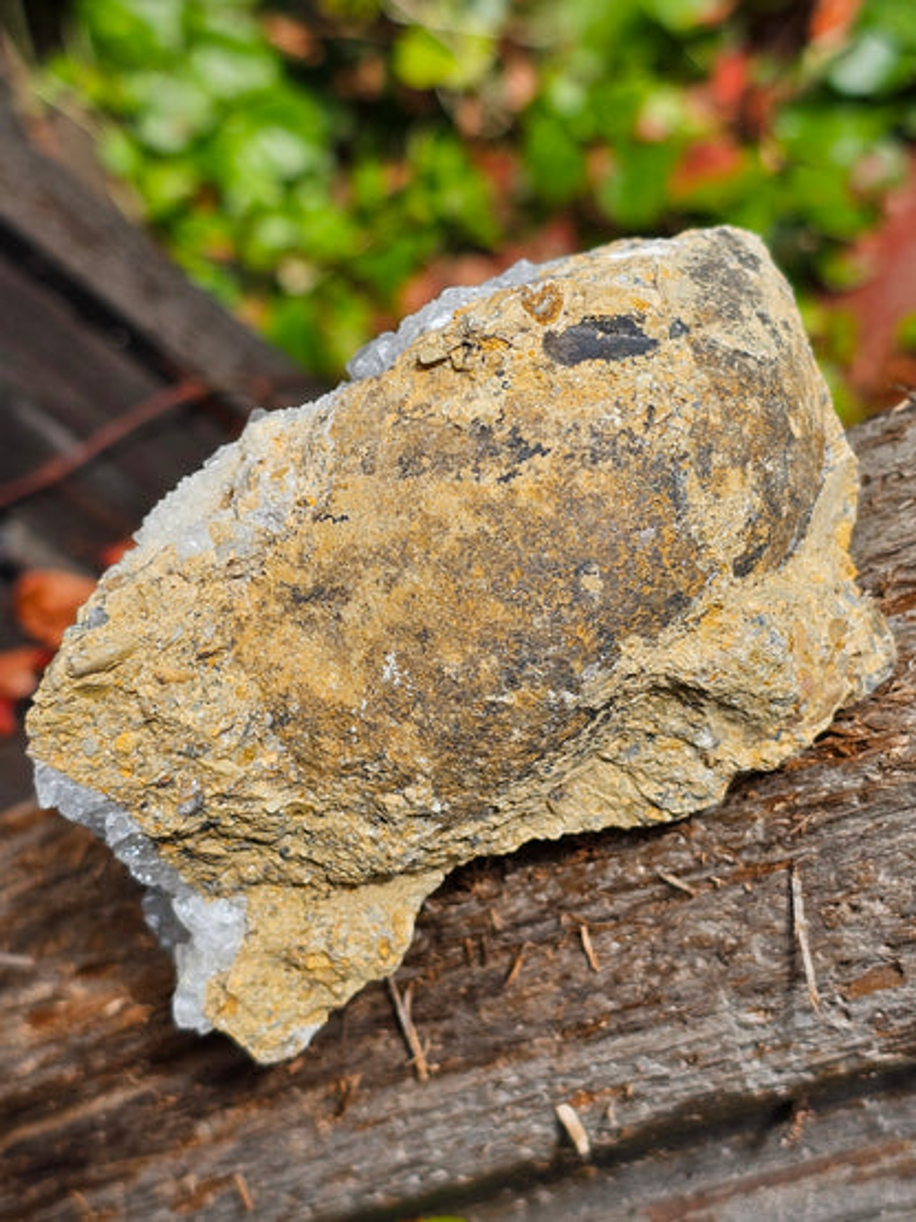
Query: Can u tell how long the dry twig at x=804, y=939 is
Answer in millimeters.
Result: 20 millimeters
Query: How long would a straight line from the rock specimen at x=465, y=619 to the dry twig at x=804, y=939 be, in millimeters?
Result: 69 millimeters
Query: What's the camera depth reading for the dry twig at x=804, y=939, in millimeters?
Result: 220 millimeters
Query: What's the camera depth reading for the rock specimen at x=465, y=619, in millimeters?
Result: 188 millimeters
